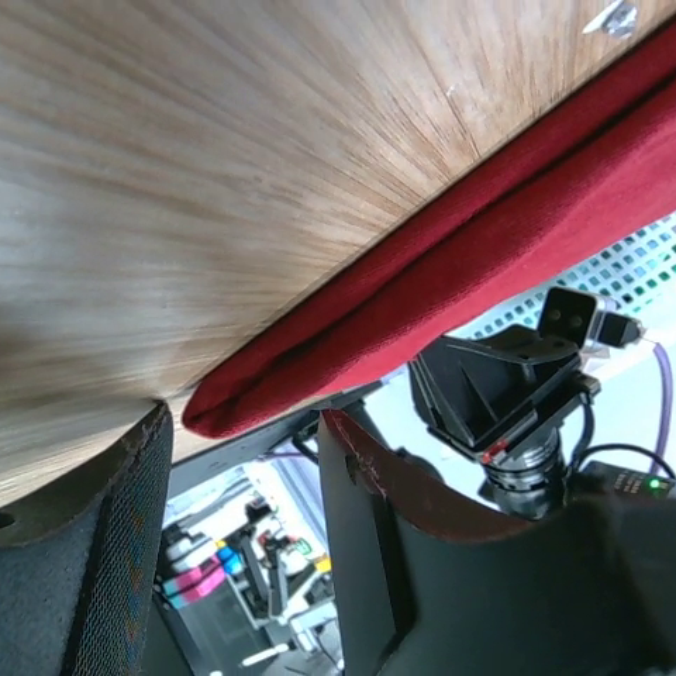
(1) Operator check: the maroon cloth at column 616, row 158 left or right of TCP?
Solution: My answer: right.
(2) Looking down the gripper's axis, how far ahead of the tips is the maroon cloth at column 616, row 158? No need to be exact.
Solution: The maroon cloth at column 616, row 158 is 1 centimeter ahead.
